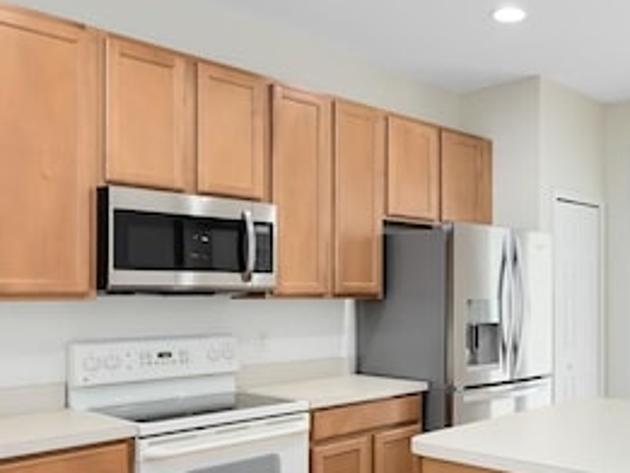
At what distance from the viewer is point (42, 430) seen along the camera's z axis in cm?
265

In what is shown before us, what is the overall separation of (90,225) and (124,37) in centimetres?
78

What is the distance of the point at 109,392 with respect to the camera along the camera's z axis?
3.18 m

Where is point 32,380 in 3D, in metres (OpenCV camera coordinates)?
(-1.06, 0.58, 3.07)

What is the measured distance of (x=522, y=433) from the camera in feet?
7.07

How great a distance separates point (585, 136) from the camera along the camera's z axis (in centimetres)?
461

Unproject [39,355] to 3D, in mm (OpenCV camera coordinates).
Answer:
(-1042, 488, 3099)

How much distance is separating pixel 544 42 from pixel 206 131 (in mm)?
1831

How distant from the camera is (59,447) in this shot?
2.55 meters

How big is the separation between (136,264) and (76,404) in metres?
0.63

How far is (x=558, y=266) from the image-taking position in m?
4.28

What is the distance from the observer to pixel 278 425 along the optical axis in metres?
3.02

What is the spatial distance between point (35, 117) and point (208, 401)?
1346mm

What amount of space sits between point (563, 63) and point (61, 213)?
2779mm

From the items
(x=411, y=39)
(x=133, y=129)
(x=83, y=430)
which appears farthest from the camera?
(x=411, y=39)

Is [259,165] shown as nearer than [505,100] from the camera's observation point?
Yes

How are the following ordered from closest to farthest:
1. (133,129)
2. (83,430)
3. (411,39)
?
(83,430) < (133,129) < (411,39)

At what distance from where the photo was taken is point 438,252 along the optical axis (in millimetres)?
3630

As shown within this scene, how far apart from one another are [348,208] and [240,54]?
92cm

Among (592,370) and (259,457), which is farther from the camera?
(592,370)

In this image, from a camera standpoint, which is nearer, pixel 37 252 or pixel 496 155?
pixel 37 252

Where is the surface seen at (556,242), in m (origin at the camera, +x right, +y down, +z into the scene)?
(1.53, 0.03, 4.27)

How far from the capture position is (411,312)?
148 inches
